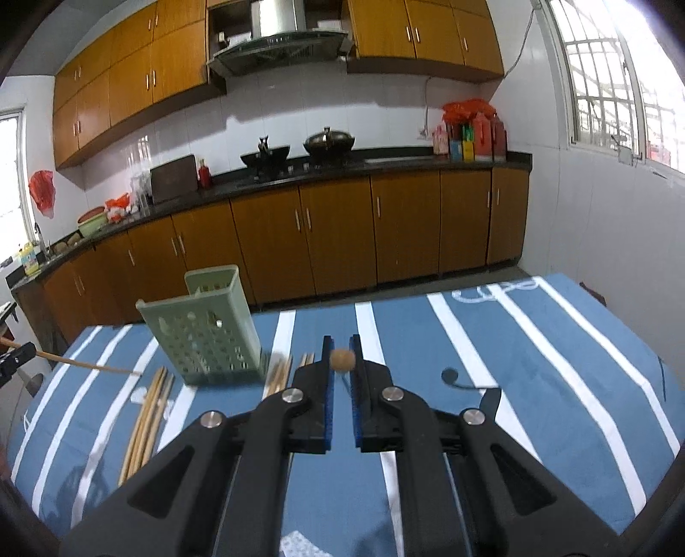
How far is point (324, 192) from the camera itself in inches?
51.95

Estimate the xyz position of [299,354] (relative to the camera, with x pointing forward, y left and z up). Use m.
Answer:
(0.360, 0.059, -0.106)

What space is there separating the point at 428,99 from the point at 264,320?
6.632 ft

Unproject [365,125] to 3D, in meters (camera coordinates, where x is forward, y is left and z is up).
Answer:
(1.661, -0.173, 1.109)

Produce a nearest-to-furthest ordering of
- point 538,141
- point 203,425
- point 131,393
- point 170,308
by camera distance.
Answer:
point 203,425, point 170,308, point 131,393, point 538,141

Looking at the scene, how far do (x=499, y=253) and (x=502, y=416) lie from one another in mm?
1718

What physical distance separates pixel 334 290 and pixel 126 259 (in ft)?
4.624

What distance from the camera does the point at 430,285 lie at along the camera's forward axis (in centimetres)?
163.9

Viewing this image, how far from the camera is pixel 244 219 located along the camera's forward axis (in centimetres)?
132.1

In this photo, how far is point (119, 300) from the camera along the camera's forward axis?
1.406 m

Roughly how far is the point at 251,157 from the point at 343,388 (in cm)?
144.8

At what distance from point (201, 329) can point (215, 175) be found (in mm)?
1801

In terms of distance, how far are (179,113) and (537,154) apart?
2.562 m

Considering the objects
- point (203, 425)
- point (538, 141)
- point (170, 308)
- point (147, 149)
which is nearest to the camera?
point (203, 425)

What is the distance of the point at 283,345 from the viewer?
38.1 centimetres

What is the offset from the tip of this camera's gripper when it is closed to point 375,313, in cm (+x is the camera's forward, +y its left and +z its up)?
(30.1, -5.5, -2.0)

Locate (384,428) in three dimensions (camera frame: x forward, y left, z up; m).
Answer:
(0.068, -0.013, -0.044)

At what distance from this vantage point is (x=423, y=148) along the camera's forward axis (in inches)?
69.48

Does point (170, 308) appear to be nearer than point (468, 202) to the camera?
Yes

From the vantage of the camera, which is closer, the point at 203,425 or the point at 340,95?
the point at 203,425

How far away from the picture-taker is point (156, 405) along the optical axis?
0.270 m

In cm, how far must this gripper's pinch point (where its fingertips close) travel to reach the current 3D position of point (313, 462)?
17.1

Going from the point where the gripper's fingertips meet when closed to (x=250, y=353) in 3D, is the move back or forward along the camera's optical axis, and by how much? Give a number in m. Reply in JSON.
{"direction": "forward", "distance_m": 0.170}

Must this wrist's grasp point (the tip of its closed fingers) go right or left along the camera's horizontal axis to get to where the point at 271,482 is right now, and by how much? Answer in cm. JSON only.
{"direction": "left", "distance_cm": 1.7}

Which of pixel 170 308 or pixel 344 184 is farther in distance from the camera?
pixel 344 184

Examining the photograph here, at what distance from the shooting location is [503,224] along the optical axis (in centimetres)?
152.2

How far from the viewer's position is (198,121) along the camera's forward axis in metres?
1.467
